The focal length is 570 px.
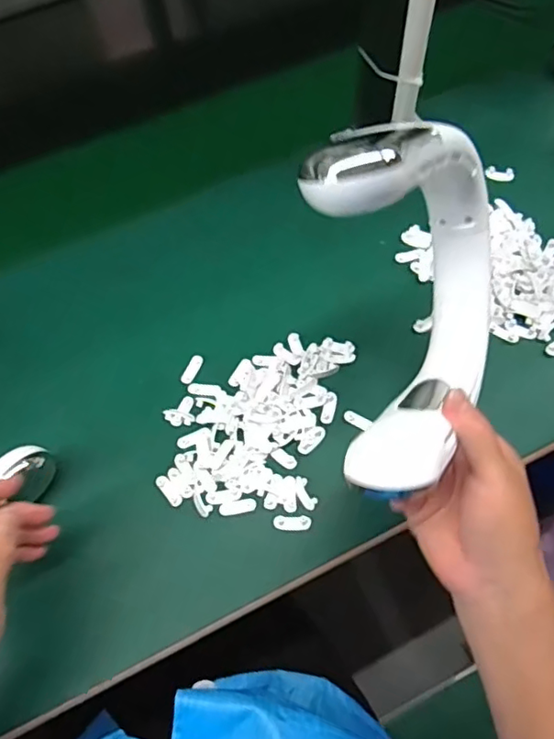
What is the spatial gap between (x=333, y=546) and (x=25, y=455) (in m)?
0.244

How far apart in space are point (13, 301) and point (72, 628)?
29.8 cm

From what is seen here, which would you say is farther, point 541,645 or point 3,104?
point 3,104

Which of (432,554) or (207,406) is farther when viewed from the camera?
(207,406)

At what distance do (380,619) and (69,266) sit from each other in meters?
0.935

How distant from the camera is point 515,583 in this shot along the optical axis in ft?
1.062

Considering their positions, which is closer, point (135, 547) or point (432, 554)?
point (432, 554)

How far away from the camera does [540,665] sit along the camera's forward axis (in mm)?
326

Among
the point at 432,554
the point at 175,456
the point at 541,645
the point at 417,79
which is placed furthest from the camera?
the point at 417,79

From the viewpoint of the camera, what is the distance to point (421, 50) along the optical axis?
19.92 inches

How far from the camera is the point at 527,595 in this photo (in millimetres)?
323

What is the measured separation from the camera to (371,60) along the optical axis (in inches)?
20.95

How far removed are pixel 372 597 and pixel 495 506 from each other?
0.907m

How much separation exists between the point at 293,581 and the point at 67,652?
0.564 ft

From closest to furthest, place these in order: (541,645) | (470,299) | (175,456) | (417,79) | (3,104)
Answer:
(541,645)
(470,299)
(175,456)
(417,79)
(3,104)

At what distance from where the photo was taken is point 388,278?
54.3 cm

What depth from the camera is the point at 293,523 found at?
0.440 metres

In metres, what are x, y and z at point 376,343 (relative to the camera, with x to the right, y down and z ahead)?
(0.088, -0.023, 0.508)

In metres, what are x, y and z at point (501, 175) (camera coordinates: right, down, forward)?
(0.228, -0.197, 0.582)

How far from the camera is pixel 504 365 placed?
50.1 cm

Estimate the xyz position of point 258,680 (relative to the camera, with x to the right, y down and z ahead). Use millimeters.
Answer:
(-18, 291, 535)

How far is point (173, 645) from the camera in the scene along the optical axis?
1.343 ft

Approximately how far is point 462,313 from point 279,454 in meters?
0.179
